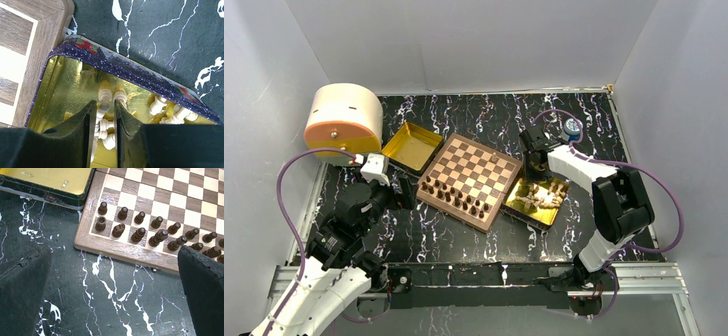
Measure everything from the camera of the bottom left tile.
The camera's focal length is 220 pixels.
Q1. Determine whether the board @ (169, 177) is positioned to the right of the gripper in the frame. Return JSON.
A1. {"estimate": true}

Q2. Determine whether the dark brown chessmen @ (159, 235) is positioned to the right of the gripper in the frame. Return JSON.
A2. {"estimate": true}

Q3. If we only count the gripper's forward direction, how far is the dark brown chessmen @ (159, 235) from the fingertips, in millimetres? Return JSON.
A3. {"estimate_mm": 114}

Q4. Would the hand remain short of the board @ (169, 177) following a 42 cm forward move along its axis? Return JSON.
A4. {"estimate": false}

